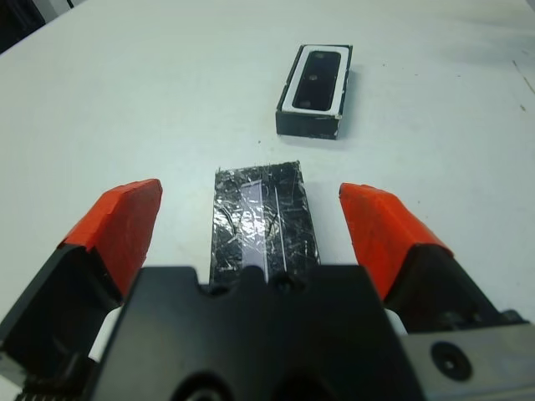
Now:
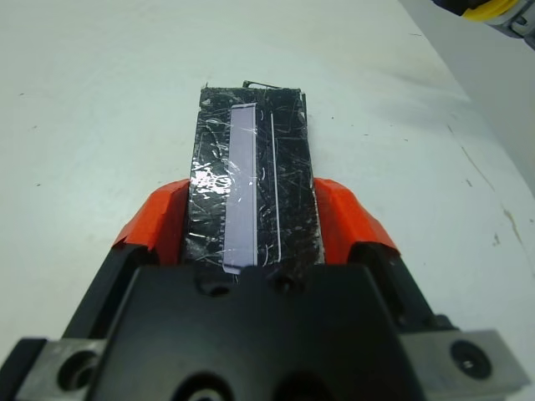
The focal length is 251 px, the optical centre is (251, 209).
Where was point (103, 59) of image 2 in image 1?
[201, 49]
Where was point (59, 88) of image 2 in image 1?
[175, 72]
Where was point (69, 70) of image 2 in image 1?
[180, 60]
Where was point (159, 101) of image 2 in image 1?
[237, 72]
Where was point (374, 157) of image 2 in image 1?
[420, 93]
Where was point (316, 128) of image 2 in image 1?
[365, 75]
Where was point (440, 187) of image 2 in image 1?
[488, 114]
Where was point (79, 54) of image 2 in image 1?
[186, 48]
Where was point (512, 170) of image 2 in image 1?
out of view
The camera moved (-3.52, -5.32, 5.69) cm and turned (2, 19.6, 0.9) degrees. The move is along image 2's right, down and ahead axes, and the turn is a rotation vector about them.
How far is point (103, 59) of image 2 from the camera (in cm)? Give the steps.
In image 1: (201, 49)
Lens distortion: small
With the camera's turn undone = (201, 49) rotated by (-2, -19.6, -0.9) degrees = (101, 41)
Shift in y = 41 - 59 = -18 px
Pixels from centre = 41 - 209 = -168 px
Depth = (focal length × move down - pixels from centre × move ahead) / shift = (251 × (-5.32) - (-168) × 5.69) / (-18) = (-1335.32 - (-955.92)) / (-18) = -379.4 / (-18) = 21.1 cm
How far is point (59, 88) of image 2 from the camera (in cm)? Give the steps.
In image 1: (175, 72)
Lens distortion: small
With the camera's turn undone = (175, 72) rotated by (-2, -19.6, -0.9) degrees = (66, 61)
Shift in y = 61 - 88 = -27 px
Pixels from centre = 61 - 209 = -148 px
Depth = (focal length × move down - pixels from centre × move ahead) / shift = (251 × (-5.32) - (-148) × 5.69) / (-27) = (-1335.32 - (-842.12)) / (-27) = -493.2 / (-27) = 18.3 cm
